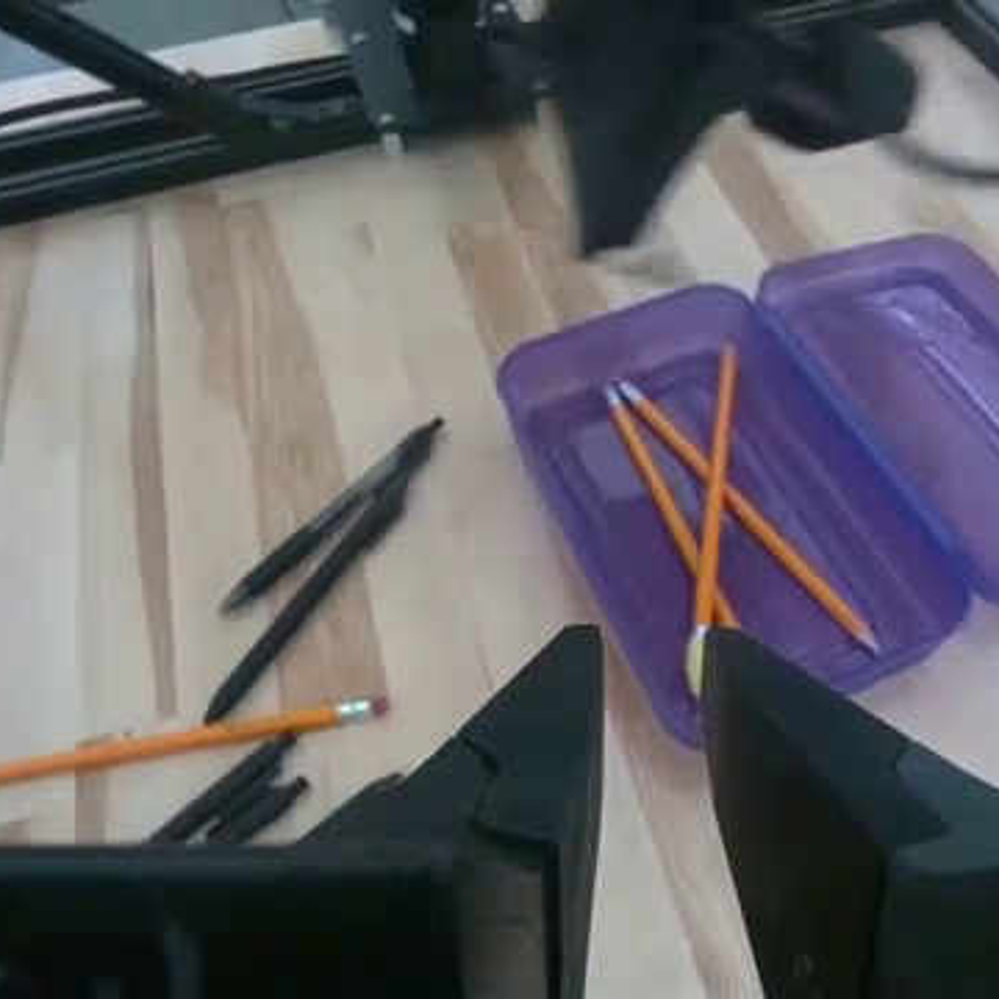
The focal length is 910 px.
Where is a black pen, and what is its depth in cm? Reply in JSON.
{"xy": [381, 514], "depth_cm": 43.6}
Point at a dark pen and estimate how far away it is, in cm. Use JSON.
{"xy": [412, 448], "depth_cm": 46.0}
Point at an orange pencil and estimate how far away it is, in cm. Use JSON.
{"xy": [306, 720], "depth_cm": 37.9}
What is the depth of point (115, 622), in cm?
41.4
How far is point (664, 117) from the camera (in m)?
0.281
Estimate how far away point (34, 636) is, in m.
0.413
